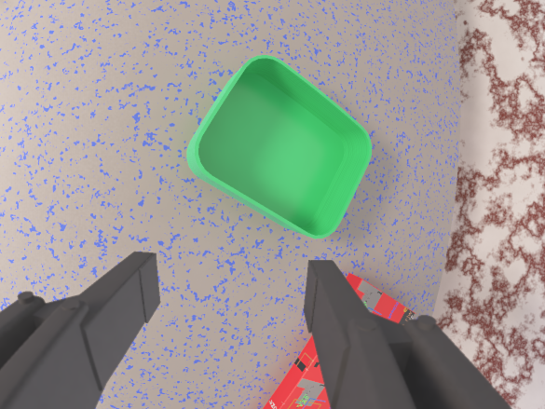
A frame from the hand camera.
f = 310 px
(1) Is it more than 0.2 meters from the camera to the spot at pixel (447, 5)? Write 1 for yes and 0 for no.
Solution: 1
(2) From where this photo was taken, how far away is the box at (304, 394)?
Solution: 0.242 meters.
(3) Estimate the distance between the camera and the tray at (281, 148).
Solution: Depth: 0.230 meters.
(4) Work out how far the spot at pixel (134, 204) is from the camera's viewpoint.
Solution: That's 0.194 meters.
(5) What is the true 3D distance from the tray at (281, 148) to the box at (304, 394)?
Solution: Just about 0.215 meters.
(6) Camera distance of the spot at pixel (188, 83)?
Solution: Close to 0.201 meters.
